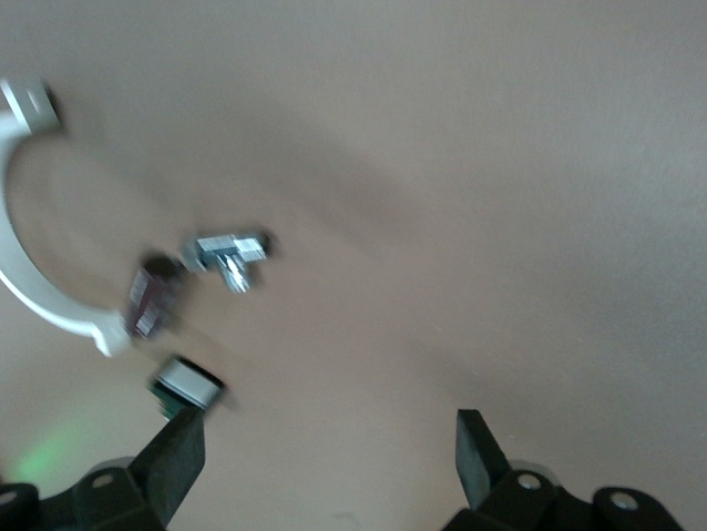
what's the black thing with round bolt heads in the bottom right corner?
it's one of the gripper's fingers.
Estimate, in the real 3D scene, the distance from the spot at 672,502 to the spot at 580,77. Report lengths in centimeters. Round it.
30 cm.
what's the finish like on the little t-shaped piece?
it's shiny and silvery, like polished chrome, with bright reflections.
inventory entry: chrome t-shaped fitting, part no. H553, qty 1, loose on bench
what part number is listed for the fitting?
H553
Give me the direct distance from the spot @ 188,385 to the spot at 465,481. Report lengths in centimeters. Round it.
26 cm.
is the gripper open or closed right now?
it's open, with its two fingers spread well apart.
